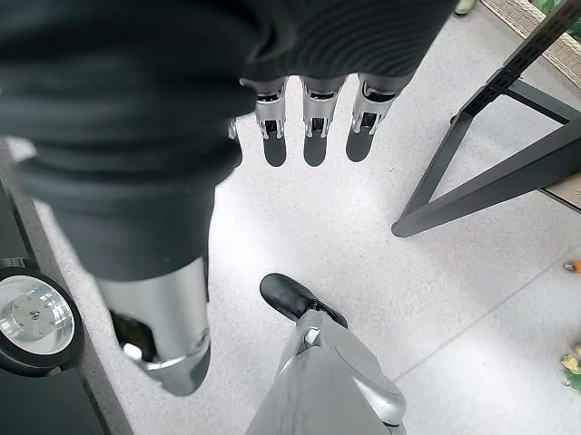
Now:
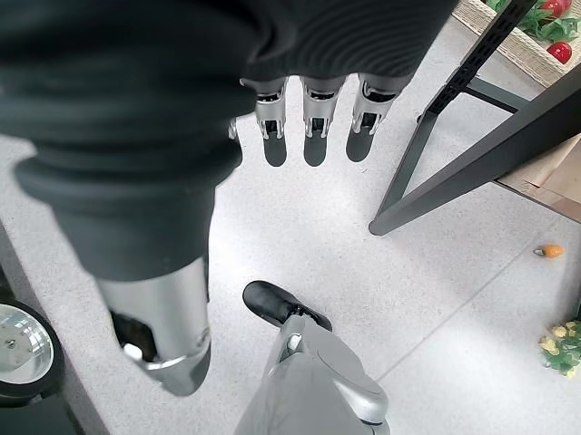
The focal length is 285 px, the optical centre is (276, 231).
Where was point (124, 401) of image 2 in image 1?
[138, 380]
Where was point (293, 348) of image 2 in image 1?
[311, 342]
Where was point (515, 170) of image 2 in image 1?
[565, 180]
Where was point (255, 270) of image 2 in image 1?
[273, 262]
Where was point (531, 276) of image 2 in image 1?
[558, 291]
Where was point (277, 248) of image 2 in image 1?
[296, 243]
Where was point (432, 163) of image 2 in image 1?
[463, 167]
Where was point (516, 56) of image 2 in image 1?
[559, 60]
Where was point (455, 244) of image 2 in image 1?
[481, 252]
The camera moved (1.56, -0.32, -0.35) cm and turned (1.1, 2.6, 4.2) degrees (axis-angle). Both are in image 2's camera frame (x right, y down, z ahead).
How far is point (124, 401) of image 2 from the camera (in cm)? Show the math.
In image 1: (138, 380)
Lens distortion: small
Without the rotation = (138, 380) rotated by (-1.1, -2.6, -4.2) degrees = (132, 401)
Shift in x = 132 - 124 = 8 px, too small to triangulate
Depth ≈ 49.3 cm
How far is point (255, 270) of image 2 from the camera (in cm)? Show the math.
In image 1: (273, 262)
Lens distortion: small
Without the rotation = (273, 262) rotated by (-1.1, -2.6, -4.2) degrees = (263, 268)
Shift in x = 263 - 255 = 8 px, too small to triangulate
Depth ≈ 57.6 cm
